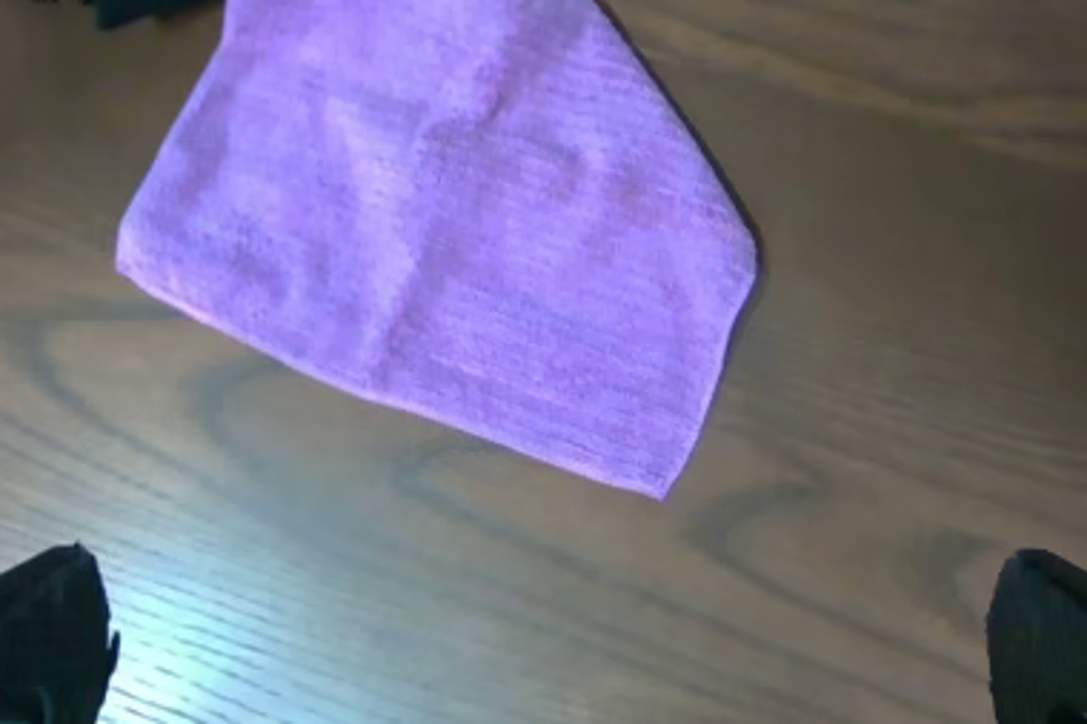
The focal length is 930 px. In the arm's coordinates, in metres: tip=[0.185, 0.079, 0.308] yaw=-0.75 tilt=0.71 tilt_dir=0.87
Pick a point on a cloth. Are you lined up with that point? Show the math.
Cloth: at (433, 210)
Spot straight below the gripper: (566, 570)
Gap right in the picture ≈ -0.062 m
Gap up in the picture ≈ 0.161 m
Picture right, in the arm's axes = (cos(yaw), sin(yaw)) = (cos(-0.75), sin(-0.75)) = (0.732, -0.682)
Picture up, in the arm's axes = (-sin(yaw), cos(yaw)) = (0.682, 0.732)
Move = gap right × picture right + gap up × picture up = -0.062 × (0.732, -0.682) + 0.161 × (0.682, 0.732) = (0.064, 0.160) m
Goal = tip + move = (0.185, 0.079) + (0.064, 0.160) = (0.249, 0.239) m
Length of the move = √(0.064² + 0.160²) = 0.172 m
Lined up (within 0.02 m)? 0.172 ≥ 0.02, so no
